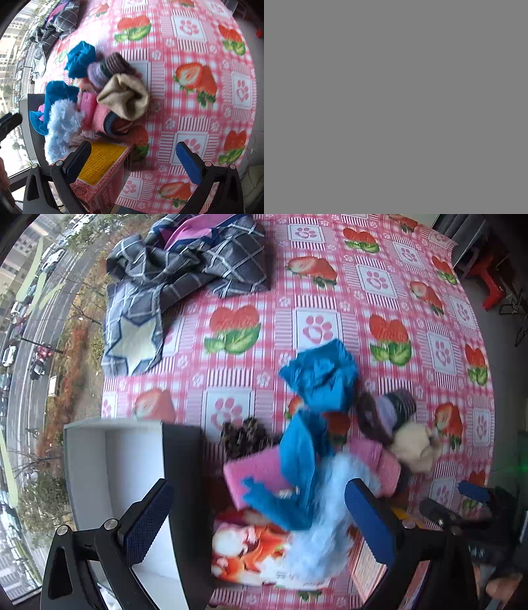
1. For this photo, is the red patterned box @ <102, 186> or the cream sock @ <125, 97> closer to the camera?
the red patterned box
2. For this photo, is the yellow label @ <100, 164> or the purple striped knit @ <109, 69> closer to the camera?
the yellow label
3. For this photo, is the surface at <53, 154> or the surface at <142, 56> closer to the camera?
the surface at <53, 154>
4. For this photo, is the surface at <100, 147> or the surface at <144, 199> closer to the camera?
the surface at <100, 147>
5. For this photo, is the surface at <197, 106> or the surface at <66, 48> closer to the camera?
the surface at <197, 106>
